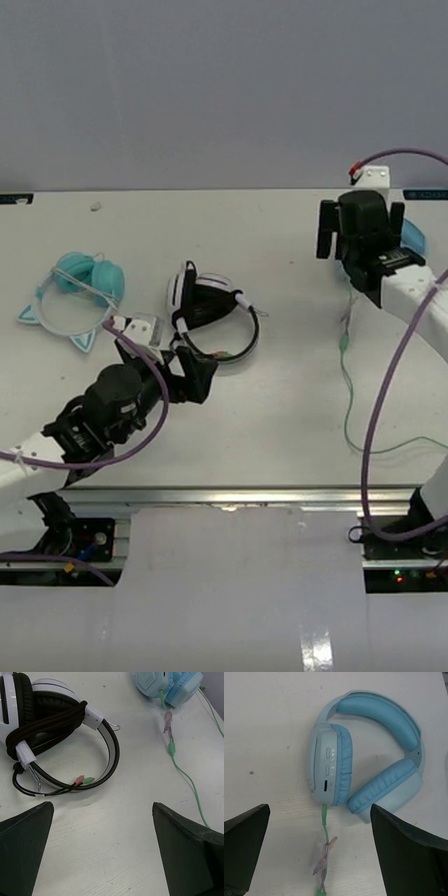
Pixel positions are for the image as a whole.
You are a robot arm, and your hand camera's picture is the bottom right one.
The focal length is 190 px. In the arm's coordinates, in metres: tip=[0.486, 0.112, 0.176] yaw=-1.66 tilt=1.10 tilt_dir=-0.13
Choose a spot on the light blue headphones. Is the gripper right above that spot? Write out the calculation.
Light blue headphones: pixel (339, 764)
Where the gripper would land: (314, 818)
Offset right in the picture ≈ 0.026 m
Offset up in the picture ≈ 0.062 m
Picture right, in the arm's axes = (cos(yaw), sin(yaw)) = (cos(-1.66), sin(-1.66)) = (-0.089, -0.996)
Picture up, in the arm's axes = (-sin(yaw), cos(yaw)) = (0.996, -0.089)
Move = offset right × picture right + offset up × picture up = 0.026 × (-0.089, -0.996) + 0.062 × (0.996, -0.089) = (0.059, -0.031) m
Target = tip + move = (0.486, 0.112) + (0.059, -0.031) = (0.545, 0.081) m
Distance to move = √(0.059² + (-0.031)²) = 0.067 m
Lined up (within 0.02 m)? 0.067 ≥ 0.02, so no
